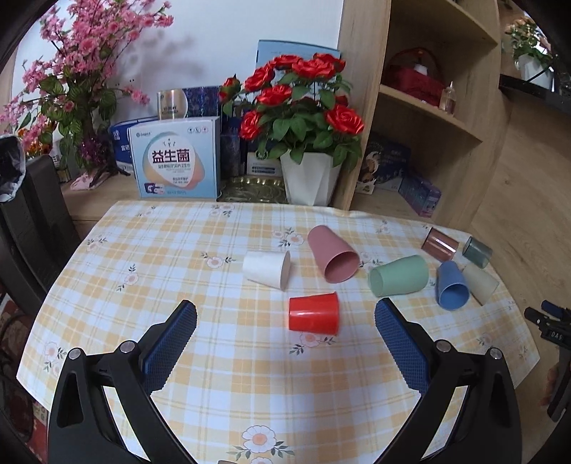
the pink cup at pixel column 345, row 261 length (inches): 5
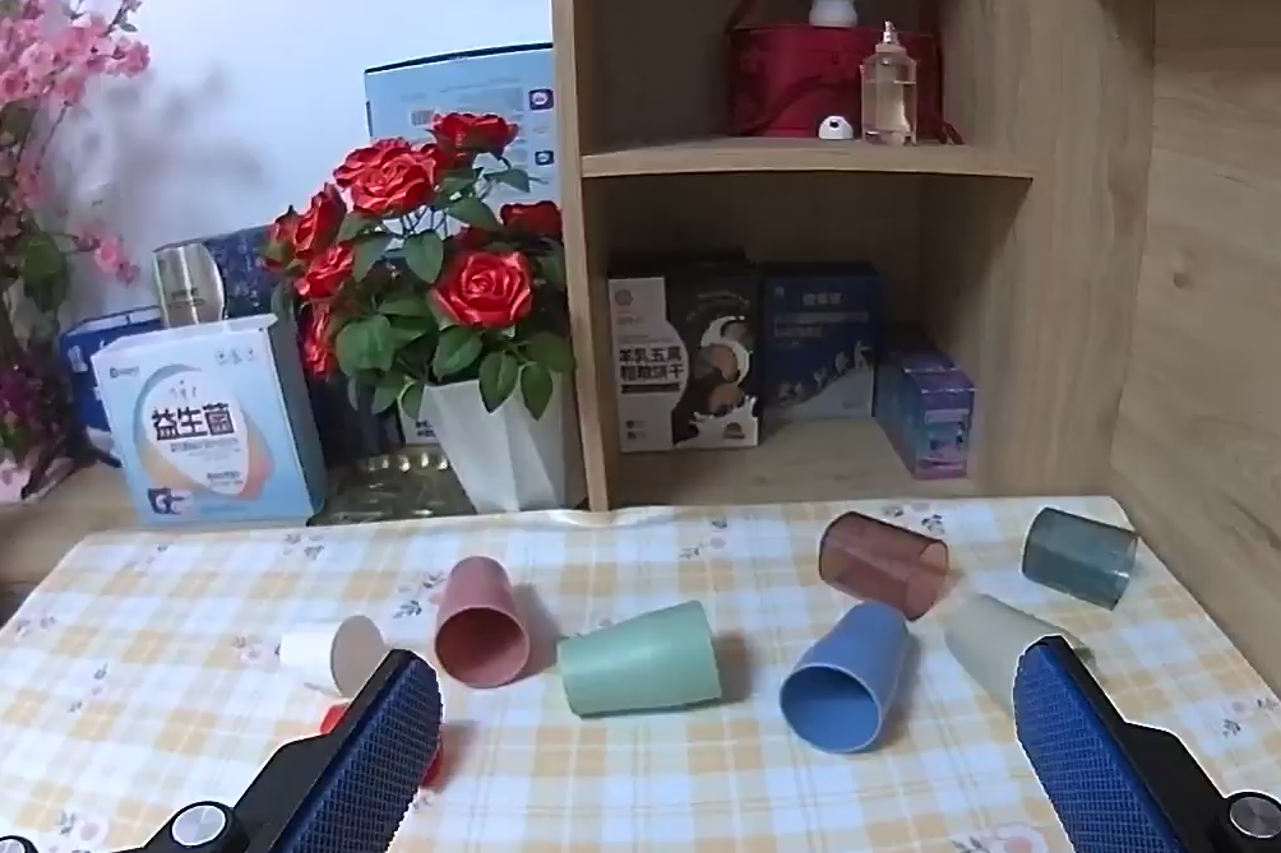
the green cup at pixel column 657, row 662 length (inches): 4
